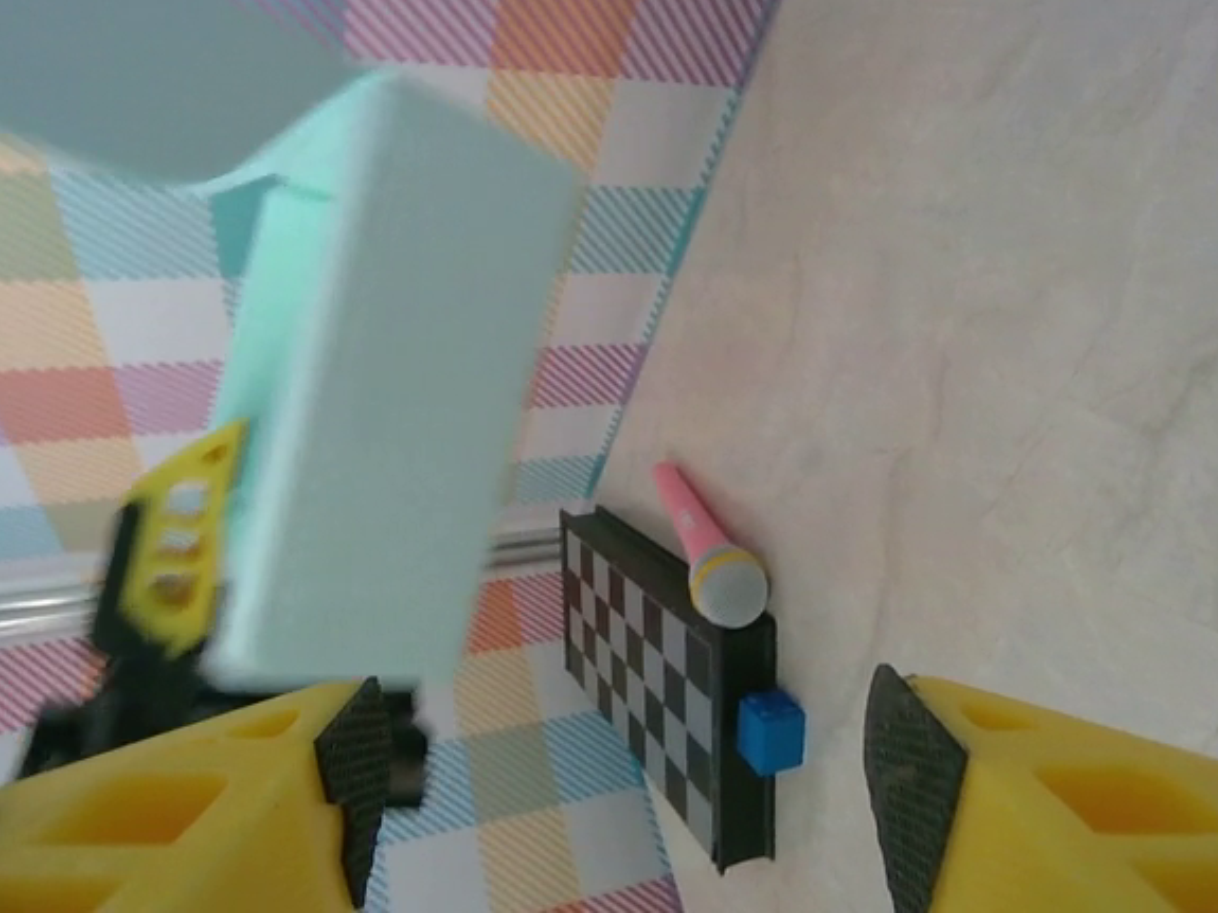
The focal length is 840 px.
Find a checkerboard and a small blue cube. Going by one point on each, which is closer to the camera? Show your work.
Checkerboard: at (661, 674), depth ≈ 65.3 cm
Small blue cube: at (772, 721), depth ≈ 52.7 cm
Comparison: 52.7 < 65.3
Answer: small blue cube
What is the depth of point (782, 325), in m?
0.532
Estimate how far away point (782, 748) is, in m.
0.533
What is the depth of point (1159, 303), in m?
0.298
